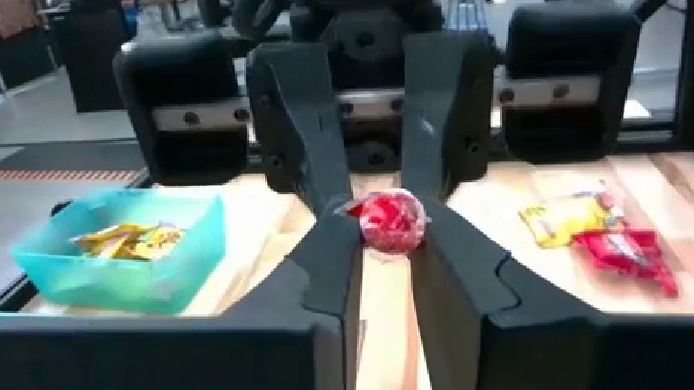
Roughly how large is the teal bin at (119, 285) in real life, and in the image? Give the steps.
Physical span ~ 20.0 cm
Edges: (14, 254), (225, 249)
Span in the image = sqrt((225 - 14)**2 + (254 - 249)**2) = 211 px
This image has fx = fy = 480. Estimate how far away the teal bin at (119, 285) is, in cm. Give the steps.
Distance from the camera = focal length * physical span / span in the image = 480 * 20.0 / 211 = 45.5 cm
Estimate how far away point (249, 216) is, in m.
0.593
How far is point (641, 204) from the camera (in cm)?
49.5
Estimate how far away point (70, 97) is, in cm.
482.5
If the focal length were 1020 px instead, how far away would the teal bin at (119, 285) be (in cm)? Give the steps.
Distance from the camera = focal length * physical span / span in the image = 1020 * 20.0 / 211 = 96.7 cm
